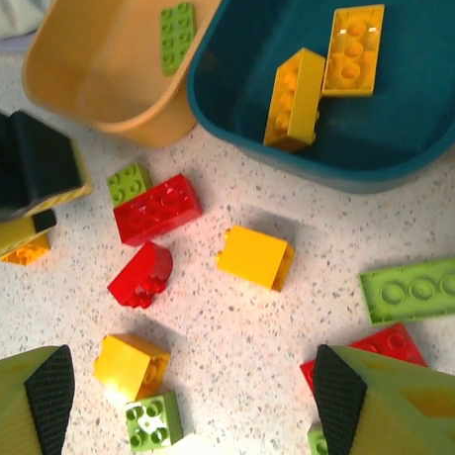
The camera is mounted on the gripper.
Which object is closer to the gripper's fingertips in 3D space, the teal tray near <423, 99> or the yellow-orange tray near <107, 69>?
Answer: teal tray
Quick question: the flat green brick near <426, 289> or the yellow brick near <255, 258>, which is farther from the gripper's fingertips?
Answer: flat green brick
